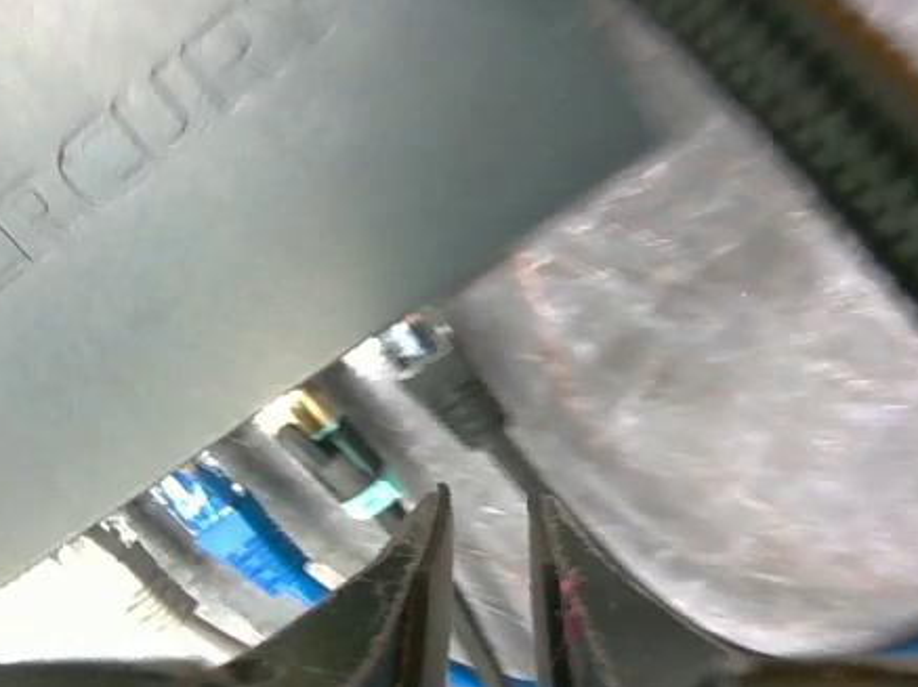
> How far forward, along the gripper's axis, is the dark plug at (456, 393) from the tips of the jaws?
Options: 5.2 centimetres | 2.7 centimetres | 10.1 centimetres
2.7 centimetres
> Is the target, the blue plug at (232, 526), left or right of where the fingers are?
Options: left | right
left
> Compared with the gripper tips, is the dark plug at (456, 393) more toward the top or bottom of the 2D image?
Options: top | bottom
top
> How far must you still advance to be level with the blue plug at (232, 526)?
1.1 centimetres
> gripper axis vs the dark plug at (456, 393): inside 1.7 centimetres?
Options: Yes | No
Yes
